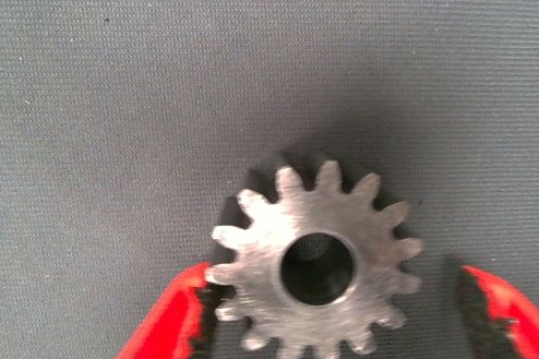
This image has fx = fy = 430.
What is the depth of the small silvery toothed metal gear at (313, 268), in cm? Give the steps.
Actual size ≈ 3.4 cm
Edge pixels: (311, 346), (316, 174)
Size in the image = √((316 - 311)² + (346 - 174)²) = 172 px
Depth = focal length · actual size / size in the image = 430 · 3.4 / 172 = 8.5 cm
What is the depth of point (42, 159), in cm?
9.5
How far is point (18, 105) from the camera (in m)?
0.093
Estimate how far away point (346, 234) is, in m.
0.081
